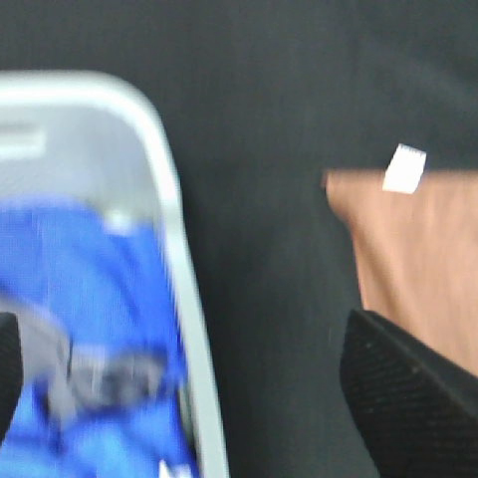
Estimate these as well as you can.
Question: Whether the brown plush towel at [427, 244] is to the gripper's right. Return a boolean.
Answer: True

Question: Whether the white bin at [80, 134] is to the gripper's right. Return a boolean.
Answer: False

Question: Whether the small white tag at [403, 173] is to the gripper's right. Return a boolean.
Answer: True

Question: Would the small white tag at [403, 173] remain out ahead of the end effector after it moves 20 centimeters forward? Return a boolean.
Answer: True

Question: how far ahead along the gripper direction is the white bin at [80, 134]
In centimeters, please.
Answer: 22.6 centimeters from the fingertips.

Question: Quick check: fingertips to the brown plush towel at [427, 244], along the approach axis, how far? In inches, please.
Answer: That'd be 11.4 inches.

